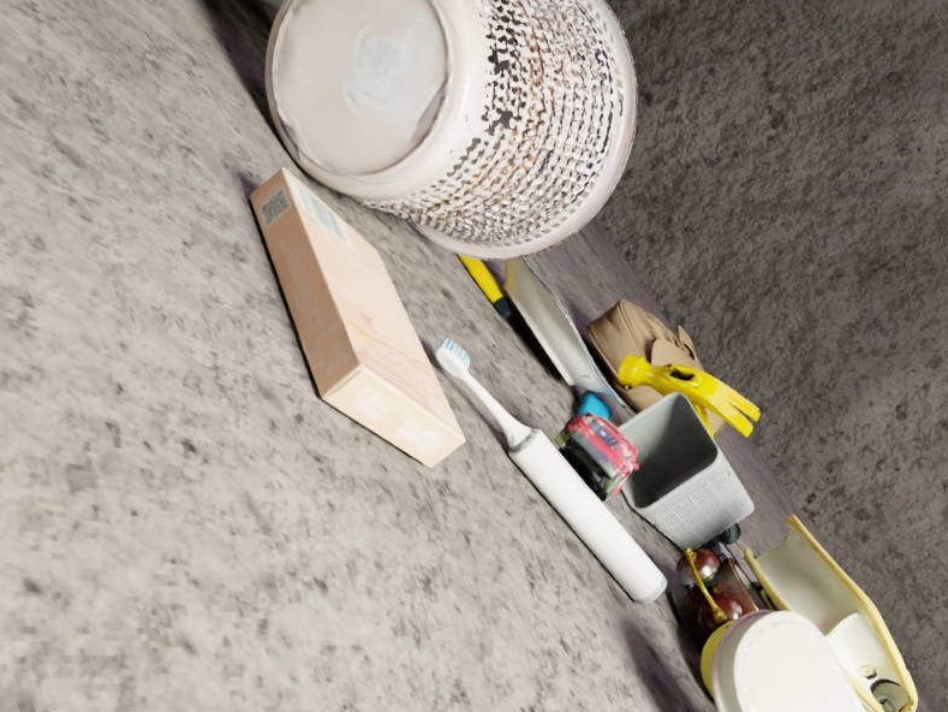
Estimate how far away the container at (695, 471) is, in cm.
98.4
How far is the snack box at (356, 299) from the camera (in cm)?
55.8
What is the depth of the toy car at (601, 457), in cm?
74.1
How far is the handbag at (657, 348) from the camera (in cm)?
133.8
